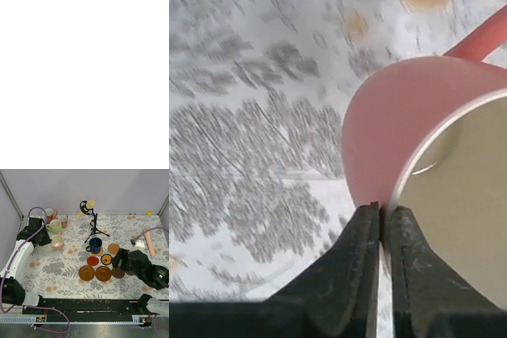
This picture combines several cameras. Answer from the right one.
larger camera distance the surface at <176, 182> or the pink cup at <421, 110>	The surface at <176, 182>.
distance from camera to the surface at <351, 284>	9cm.
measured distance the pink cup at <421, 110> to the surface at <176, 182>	20cm.
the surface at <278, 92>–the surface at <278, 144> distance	3cm.
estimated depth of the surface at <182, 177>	31cm.
